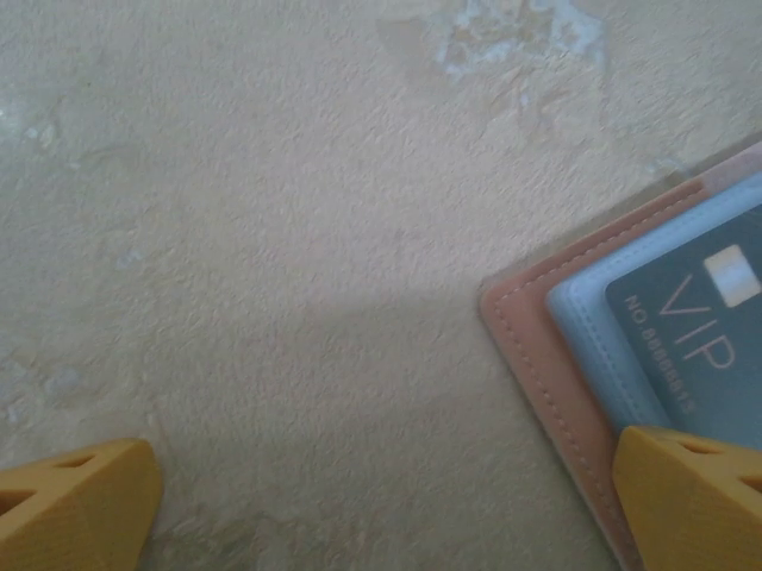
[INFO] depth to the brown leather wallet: 103 mm
